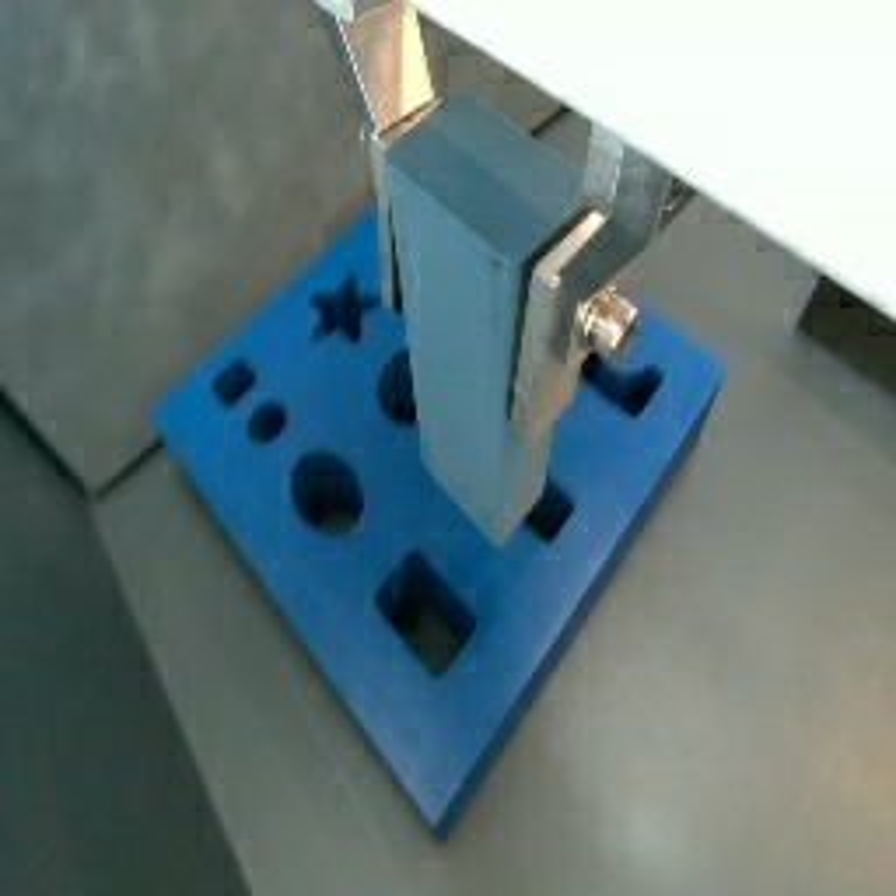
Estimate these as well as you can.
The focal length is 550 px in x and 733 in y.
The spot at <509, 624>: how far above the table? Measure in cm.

approx. 4.8 centimeters

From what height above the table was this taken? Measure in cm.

approx. 27.6 centimeters

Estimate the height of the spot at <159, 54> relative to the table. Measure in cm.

approx. 12.0 centimeters

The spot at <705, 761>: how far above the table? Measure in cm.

approx. 0.0 centimeters

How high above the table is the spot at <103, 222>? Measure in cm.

approx. 8.1 centimeters

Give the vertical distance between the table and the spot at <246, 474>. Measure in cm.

approx. 4.9 centimeters

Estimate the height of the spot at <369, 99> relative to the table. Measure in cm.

approx. 20.7 centimeters

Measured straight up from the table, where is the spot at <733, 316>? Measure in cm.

approx. 0.0 centimeters

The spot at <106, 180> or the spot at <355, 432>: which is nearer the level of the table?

the spot at <355, 432>

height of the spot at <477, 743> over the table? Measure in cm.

approx. 4.8 centimeters

